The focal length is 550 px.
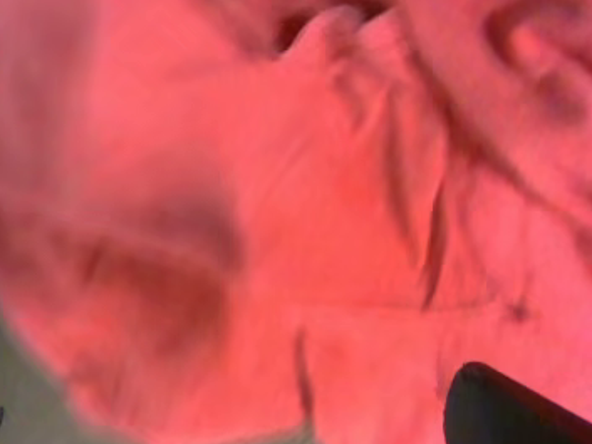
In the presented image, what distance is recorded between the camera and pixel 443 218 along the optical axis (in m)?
0.187

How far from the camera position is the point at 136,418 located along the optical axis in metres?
0.226

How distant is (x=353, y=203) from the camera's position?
195mm

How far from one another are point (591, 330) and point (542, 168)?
0.052 meters

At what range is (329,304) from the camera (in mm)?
202

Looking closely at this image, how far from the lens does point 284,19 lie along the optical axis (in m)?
0.191

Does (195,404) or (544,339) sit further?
(195,404)

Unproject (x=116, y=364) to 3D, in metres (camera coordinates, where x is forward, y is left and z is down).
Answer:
(0.226, 0.076, 0.061)

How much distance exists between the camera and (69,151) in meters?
0.216

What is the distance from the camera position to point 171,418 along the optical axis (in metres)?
0.222

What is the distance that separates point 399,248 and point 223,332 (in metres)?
0.075

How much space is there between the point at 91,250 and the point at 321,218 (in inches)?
3.92

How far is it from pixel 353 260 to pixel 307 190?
0.096 feet

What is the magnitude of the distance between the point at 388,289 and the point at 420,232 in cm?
2.2

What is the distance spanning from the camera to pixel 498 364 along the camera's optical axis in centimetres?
19.0

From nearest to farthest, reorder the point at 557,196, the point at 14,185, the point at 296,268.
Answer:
the point at 557,196 < the point at 296,268 < the point at 14,185

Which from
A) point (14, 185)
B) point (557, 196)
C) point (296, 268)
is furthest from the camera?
point (14, 185)

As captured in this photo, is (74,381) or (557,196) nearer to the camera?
(557,196)

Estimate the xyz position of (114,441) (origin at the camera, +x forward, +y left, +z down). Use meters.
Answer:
(0.230, 0.078, 0.095)

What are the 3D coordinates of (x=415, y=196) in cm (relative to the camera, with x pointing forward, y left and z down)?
(18.9, -3.9, -0.9)

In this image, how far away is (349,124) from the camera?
19.2 centimetres

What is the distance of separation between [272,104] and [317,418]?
11.7 centimetres
